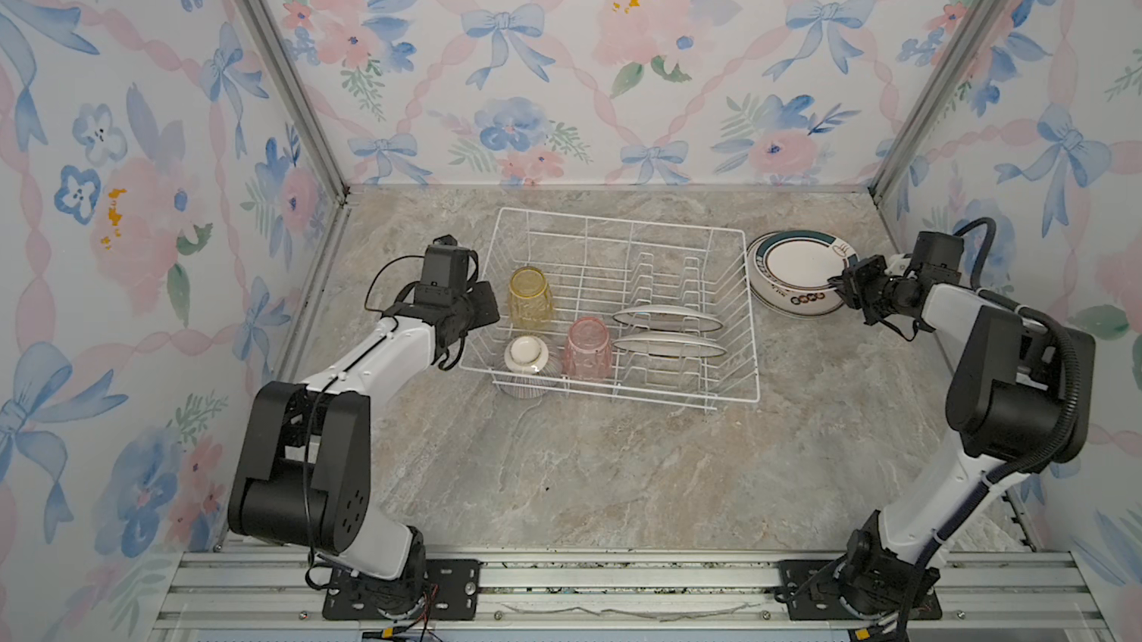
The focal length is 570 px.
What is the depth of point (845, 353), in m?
0.984
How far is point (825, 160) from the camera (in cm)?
121.4
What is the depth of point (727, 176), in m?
1.247
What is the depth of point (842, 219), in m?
1.179
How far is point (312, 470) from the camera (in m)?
0.474
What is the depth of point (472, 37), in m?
1.000
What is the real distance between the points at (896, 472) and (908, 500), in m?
0.258
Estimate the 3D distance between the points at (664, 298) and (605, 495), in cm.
36.6
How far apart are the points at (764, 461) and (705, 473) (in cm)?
9.6
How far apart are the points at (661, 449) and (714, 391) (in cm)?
13.4
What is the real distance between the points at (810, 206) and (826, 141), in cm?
13.8
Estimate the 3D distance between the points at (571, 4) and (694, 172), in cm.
46.7
